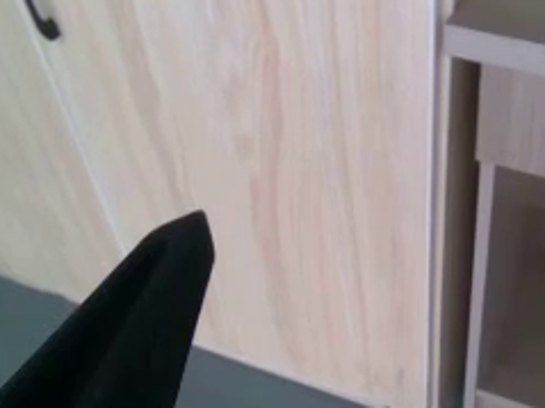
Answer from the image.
Hey, which is nearer the camera, point [306, 194] or point [384, 368]? -> Of point [384, 368] and point [306, 194], the one nearer the lens is point [306, 194].
Hey, which is nearer the camera, point [525, 21] or the pale wooden cupboard located at [267, 92]? -> Of the pale wooden cupboard located at [267, 92] and point [525, 21], the one nearer the lens is point [525, 21].
Hey, which is nearer the camera, point [477, 96] or point [516, 345]? -> Of point [516, 345] and point [477, 96], the one nearer the lens is point [477, 96].
Let me know the depth of point [491, 92]. A rough figure will do. -> From the lens, point [491, 92] is about 63 centimeters away.
